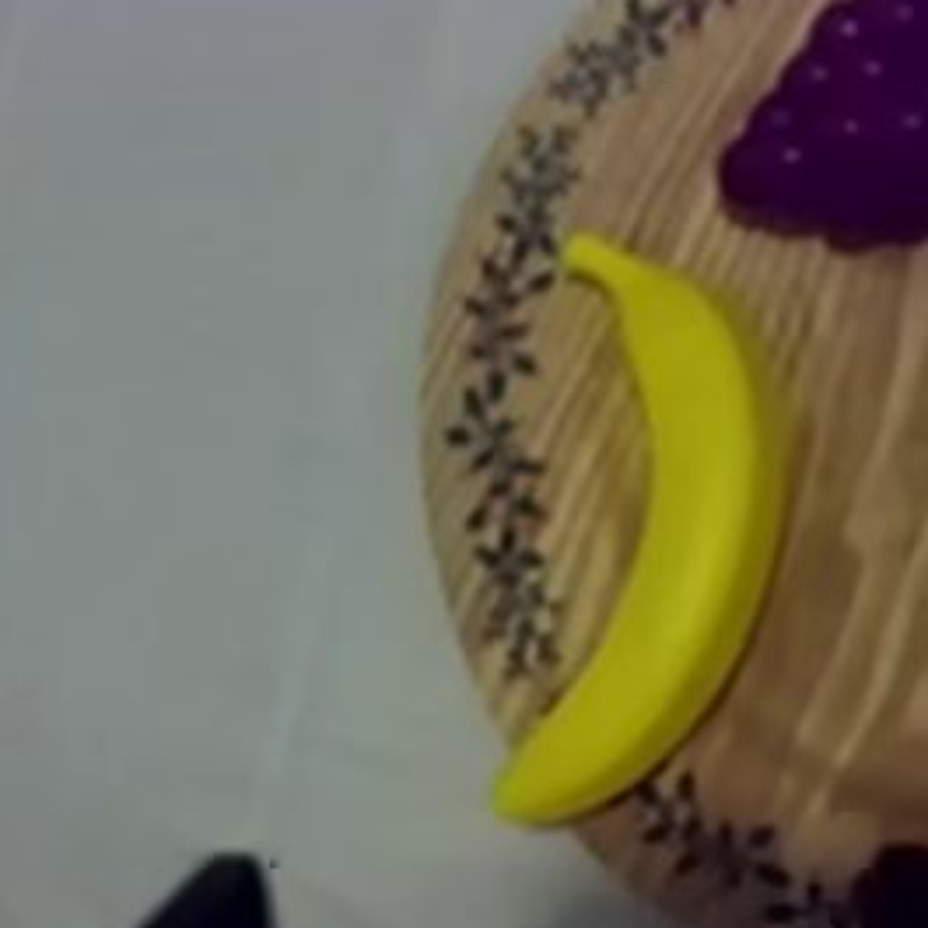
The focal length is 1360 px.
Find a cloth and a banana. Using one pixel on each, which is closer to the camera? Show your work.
Cloth: at (152, 684), depth ≈ 42.9 cm
Banana: at (628, 716), depth ≈ 33.3 cm
Comparison: 33.3 < 42.9
Closer: banana
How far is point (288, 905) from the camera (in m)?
0.411
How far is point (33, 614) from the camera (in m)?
0.446
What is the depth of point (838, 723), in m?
0.355
